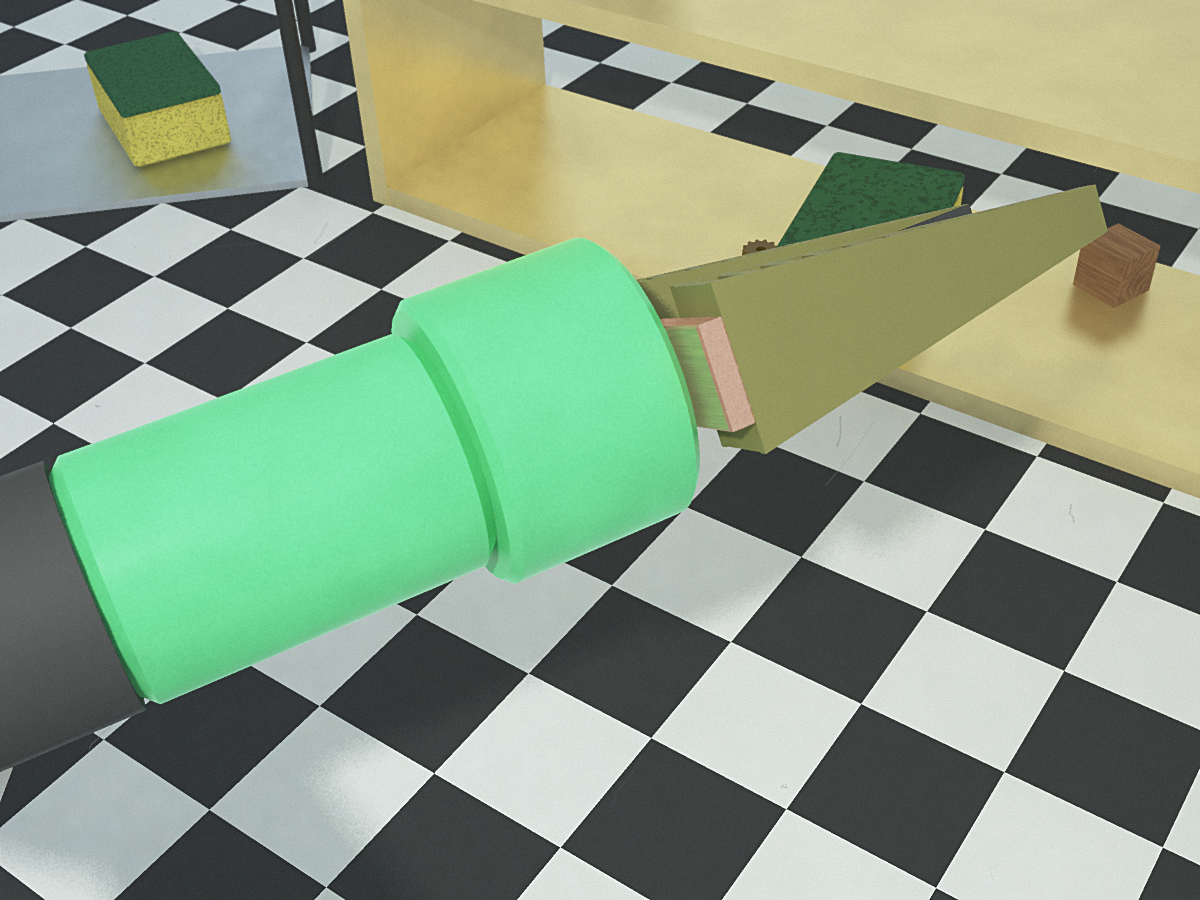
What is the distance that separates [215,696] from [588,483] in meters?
0.343

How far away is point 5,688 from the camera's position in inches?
10.32

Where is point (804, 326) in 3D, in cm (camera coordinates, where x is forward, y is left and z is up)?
(29.3, -4.1, 2.5)

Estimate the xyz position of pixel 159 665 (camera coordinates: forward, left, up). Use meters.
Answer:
(0.274, 0.083, -0.041)

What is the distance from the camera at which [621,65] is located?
1.013m

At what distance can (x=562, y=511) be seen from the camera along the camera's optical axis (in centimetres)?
29.2

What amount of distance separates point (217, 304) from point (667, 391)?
0.559 m

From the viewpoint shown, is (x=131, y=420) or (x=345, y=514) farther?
(x=131, y=420)

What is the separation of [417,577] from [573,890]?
25.4 centimetres

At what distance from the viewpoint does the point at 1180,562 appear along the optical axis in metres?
0.624

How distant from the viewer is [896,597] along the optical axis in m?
0.614

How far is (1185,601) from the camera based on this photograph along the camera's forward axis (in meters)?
0.607

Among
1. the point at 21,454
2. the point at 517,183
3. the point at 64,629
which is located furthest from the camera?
the point at 517,183

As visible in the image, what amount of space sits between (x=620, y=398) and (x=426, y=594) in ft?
1.152

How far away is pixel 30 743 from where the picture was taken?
0.272 m

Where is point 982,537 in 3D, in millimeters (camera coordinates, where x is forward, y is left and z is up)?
(640, -169, -39)

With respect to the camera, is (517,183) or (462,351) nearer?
(462,351)

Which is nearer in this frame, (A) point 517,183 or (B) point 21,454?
(B) point 21,454

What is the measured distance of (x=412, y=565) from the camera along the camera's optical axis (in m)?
0.290

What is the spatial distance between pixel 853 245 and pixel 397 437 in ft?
0.336

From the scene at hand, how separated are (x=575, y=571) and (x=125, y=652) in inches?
14.57

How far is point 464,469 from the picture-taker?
0.940 feet

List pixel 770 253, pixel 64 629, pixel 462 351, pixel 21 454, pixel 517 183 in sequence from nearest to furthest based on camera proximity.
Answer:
pixel 64 629 → pixel 462 351 → pixel 770 253 → pixel 21 454 → pixel 517 183
